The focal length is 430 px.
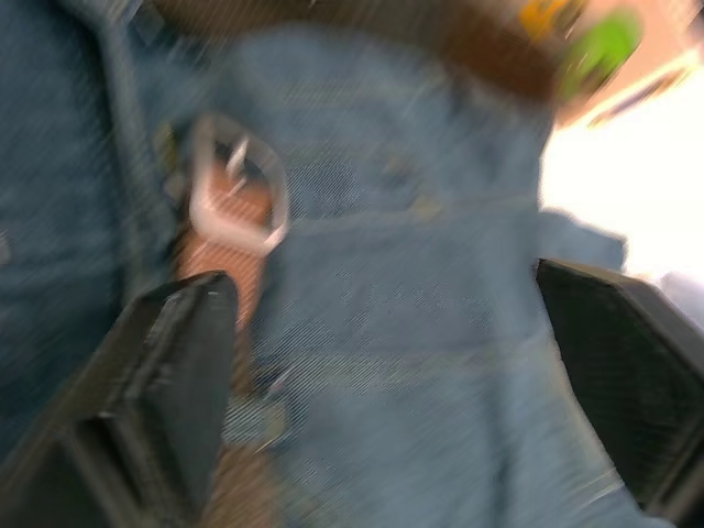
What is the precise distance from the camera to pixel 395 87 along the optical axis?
0.936ft

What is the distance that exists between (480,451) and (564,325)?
0.162 meters

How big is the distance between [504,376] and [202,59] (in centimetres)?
23.2

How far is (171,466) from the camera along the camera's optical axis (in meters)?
0.062

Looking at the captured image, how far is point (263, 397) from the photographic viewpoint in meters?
0.155

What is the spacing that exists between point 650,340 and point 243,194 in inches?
5.55

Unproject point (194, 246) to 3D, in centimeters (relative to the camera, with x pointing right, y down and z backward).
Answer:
(-5.4, -0.5, -14.5)

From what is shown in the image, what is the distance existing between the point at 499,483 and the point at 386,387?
87 millimetres

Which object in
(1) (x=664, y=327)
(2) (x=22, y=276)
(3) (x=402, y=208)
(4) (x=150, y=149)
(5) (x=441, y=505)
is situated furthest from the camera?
(3) (x=402, y=208)

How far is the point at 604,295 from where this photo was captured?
0.250ft

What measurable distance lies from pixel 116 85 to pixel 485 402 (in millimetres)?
231

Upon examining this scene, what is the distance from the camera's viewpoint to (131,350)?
6.3cm

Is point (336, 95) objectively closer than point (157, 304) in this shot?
No

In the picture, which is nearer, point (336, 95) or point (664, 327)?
point (664, 327)

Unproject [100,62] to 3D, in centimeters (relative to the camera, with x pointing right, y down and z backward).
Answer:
(-9.5, -7.5, -15.9)

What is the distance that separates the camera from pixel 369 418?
0.617 feet

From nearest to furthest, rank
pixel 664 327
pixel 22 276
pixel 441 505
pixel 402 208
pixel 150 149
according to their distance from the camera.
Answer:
pixel 664 327
pixel 22 276
pixel 150 149
pixel 441 505
pixel 402 208

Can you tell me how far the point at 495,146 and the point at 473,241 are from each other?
8.8cm

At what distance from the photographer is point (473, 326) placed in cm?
25.5

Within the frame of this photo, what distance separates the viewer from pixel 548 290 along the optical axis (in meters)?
0.097

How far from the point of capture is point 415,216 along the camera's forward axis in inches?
10.04

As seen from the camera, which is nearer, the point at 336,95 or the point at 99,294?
the point at 99,294

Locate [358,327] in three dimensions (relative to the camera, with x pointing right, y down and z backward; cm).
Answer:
(0.2, 3.1, -20.1)
